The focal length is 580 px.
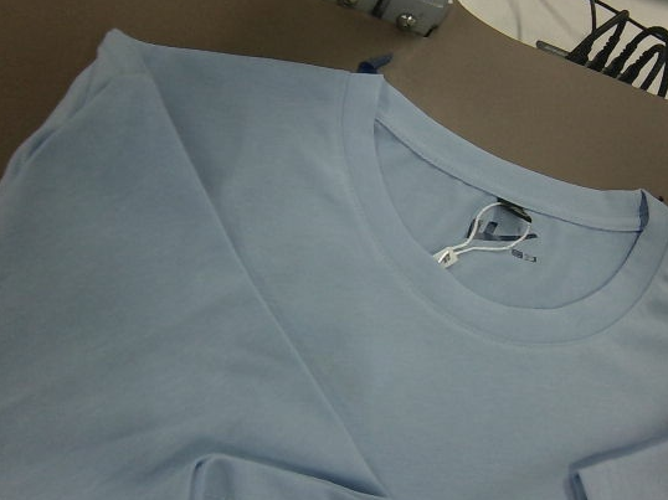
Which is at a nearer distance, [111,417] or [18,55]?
[111,417]

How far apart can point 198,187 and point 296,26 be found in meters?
0.107

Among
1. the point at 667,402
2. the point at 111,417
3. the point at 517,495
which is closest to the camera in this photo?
the point at 111,417

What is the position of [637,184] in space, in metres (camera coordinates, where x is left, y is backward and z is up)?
(-0.173, -0.323, 0.038)

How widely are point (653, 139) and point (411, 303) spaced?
0.204m

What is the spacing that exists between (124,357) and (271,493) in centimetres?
7.0

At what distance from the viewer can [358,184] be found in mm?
263

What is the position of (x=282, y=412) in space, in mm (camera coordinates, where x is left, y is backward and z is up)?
(19, -216, -60)

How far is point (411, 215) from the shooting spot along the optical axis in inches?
10.55

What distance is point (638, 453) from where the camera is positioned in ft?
0.840

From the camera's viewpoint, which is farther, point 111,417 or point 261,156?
point 261,156

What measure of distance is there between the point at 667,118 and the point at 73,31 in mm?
336

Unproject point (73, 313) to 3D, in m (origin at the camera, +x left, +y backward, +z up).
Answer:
(0.091, -0.206, -0.022)

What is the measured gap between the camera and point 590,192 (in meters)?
0.307

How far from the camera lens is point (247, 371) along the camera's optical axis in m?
0.217

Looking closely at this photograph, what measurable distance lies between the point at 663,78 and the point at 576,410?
0.262 meters

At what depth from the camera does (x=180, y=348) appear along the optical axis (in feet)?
0.700

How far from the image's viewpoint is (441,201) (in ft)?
0.905

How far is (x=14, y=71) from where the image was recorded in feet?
0.770

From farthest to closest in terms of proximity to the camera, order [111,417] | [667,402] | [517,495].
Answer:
[667,402] > [517,495] > [111,417]

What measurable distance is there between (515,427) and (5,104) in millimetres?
245

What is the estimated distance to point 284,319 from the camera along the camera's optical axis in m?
0.231
